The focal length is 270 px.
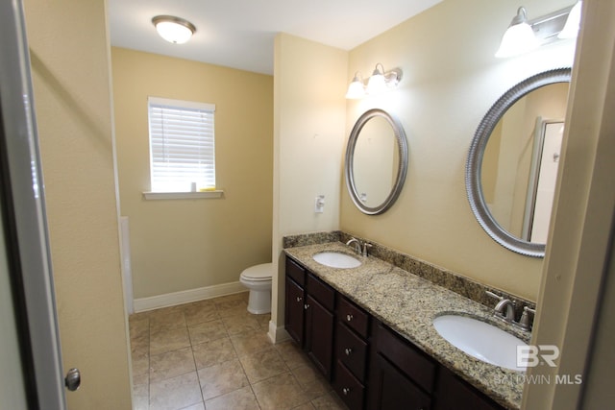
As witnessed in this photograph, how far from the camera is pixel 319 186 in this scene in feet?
7.84

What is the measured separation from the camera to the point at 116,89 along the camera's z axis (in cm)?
246

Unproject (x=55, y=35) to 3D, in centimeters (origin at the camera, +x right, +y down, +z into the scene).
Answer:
(-93, -63, 102)

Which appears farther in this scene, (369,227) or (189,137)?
(189,137)

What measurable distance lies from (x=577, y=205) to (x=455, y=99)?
145 centimetres

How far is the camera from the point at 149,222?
272 cm

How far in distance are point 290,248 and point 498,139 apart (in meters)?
1.58

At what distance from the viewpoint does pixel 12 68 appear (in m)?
0.38

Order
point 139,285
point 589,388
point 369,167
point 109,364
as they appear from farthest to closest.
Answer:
point 139,285 → point 369,167 → point 109,364 → point 589,388

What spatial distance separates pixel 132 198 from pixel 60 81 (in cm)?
180

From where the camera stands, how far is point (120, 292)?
123 cm

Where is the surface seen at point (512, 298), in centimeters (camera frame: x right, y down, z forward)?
(97, 44, 130)

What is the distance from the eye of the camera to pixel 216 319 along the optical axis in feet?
8.85

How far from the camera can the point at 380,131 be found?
208cm

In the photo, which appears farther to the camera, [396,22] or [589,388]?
[396,22]

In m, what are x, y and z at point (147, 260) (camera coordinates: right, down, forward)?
(-1.60, 0.56, 2.76)

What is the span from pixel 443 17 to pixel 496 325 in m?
1.68

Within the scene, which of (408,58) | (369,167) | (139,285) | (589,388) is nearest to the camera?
(589,388)

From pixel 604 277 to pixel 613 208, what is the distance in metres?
0.08

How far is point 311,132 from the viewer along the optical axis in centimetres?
228

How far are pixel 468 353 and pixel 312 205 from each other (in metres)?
1.53

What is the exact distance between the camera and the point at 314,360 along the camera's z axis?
1.95 m
